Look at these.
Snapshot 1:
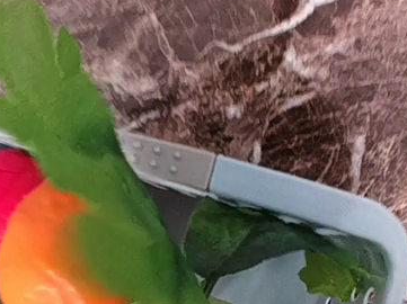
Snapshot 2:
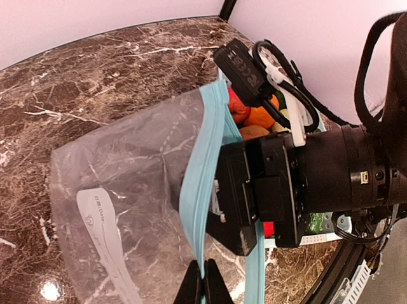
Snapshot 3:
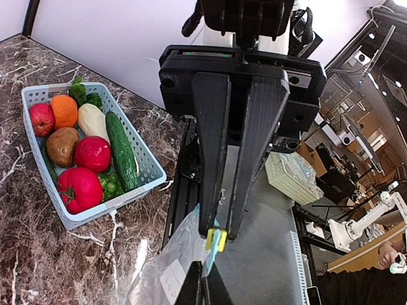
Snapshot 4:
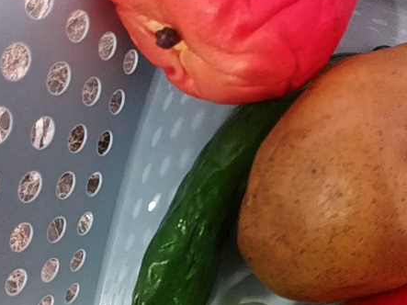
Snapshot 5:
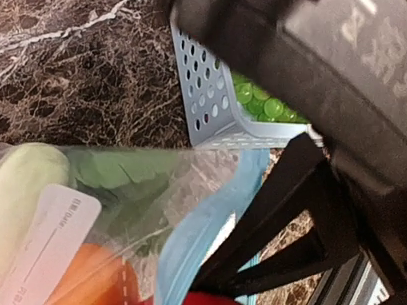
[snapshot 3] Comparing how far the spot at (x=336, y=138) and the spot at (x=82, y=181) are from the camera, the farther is the spot at (x=336, y=138).
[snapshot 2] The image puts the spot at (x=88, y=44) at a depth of 42.3 cm.
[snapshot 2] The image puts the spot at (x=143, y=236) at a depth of 26.7 cm.
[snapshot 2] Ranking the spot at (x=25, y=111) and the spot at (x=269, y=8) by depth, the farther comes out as the spot at (x=269, y=8).
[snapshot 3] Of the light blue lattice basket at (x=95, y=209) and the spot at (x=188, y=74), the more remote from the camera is the light blue lattice basket at (x=95, y=209).
